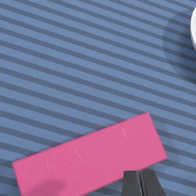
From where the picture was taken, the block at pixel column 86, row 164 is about 0.15 m away.
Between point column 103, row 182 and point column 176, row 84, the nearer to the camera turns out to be point column 103, row 182.
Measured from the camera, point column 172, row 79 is 0.21 m away.
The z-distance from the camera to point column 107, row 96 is 0.20 m.
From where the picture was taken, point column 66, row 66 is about 0.20 m away.
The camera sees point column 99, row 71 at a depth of 0.20 m.
